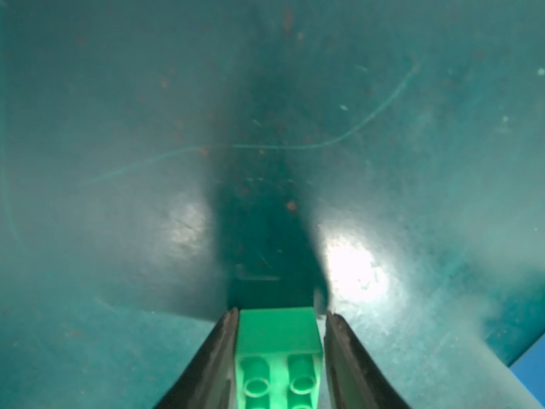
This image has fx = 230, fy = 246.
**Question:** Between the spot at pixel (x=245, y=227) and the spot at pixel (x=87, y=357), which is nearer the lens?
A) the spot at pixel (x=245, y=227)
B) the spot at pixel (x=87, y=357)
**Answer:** A

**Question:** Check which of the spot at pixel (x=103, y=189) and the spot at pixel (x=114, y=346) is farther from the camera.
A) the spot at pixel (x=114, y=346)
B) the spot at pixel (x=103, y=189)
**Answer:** A

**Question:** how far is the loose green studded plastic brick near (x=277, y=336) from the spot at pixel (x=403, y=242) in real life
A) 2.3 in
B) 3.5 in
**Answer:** A

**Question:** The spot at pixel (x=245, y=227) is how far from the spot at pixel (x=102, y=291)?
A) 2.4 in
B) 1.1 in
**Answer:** A

